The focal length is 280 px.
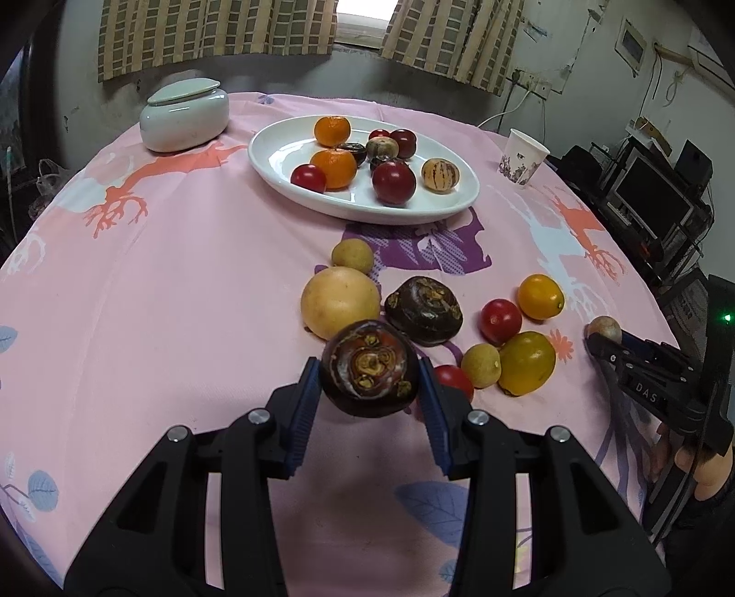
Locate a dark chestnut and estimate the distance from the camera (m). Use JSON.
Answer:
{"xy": [370, 374], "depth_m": 0.102}

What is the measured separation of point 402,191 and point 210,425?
0.231 metres

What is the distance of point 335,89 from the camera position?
0.825 m

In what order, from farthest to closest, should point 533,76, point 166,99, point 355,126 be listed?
point 533,76, point 355,126, point 166,99

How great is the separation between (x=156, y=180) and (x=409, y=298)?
295mm

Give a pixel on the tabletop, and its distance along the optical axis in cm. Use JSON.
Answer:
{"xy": [183, 275], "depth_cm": 16.6}

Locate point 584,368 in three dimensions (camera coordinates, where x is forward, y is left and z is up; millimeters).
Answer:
(187, -189, -67)

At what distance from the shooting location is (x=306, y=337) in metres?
0.161

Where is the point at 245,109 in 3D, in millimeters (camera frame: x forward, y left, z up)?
(372, 207, 306)

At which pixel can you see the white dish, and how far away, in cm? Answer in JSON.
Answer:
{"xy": [453, 209], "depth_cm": 22.3}

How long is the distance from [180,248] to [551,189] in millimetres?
568

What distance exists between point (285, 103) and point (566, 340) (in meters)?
0.548

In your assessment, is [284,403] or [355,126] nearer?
[284,403]

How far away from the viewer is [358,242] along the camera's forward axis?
19.0 cm

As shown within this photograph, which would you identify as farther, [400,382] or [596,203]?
[596,203]

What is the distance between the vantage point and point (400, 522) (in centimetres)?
10.3

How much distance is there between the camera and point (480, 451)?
6.3cm

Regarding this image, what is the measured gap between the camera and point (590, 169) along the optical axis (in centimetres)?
86.1

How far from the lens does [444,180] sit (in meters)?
0.276

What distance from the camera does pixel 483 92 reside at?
33.55 inches
